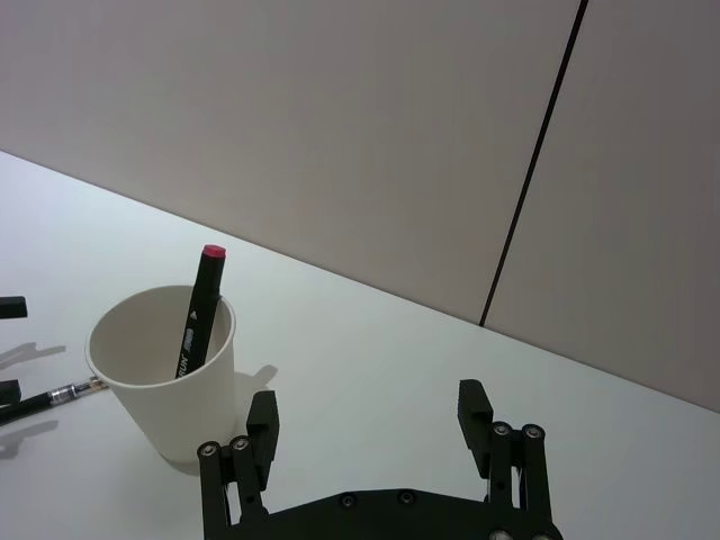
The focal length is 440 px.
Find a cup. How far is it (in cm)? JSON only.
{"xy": [181, 413], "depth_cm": 28.1}
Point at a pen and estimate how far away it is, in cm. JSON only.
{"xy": [69, 393], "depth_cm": 36.5}
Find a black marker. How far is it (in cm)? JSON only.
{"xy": [206, 291], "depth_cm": 27.8}
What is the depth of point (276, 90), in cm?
40.5
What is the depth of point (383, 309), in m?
0.466
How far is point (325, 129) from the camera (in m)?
0.405
